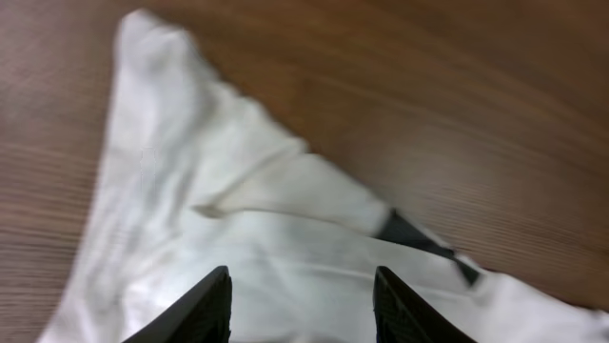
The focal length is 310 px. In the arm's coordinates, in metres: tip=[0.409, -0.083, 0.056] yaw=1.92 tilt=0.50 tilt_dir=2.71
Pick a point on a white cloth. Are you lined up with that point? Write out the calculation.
White cloth: pixel (216, 194)
Where the gripper would land: (255, 223)
Gap right in the image ≈ -0.020 m
Gap up in the image ≈ 0.016 m
Image right, in the arm's axes = (cos(yaw), sin(yaw)) = (cos(1.92), sin(1.92)) = (-0.342, 0.940)
Image up, in the arm's axes = (-sin(yaw), cos(yaw)) = (-0.940, -0.342)
Move = gap right × image right + gap up × image up = -0.020 × (-0.342, 0.940) + 0.016 × (-0.940, -0.342) = (-0.008, -0.024) m
New position = tip + move = (0.409, -0.083) + (-0.008, -0.024) = (0.401, -0.107) m
Distance to move = √((-0.008)² + (-0.024)²) = 0.025 m
Lined up (within 0.02 m)? 0.025 ≥ 0.02, so no
